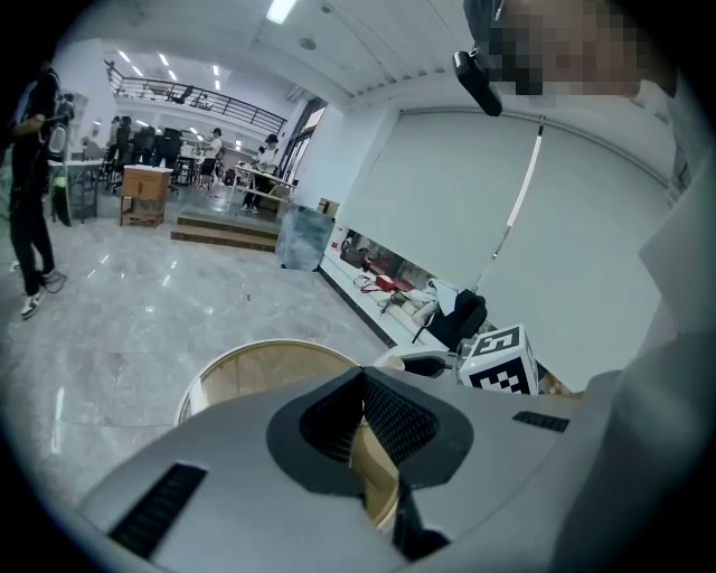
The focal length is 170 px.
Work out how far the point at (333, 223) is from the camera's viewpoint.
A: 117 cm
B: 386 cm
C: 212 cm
C
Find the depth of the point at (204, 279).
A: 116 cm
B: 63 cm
A
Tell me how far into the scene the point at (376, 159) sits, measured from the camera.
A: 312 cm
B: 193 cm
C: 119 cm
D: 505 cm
B
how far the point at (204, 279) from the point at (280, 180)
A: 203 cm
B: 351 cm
A
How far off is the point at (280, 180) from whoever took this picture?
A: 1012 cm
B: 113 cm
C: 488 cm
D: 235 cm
D
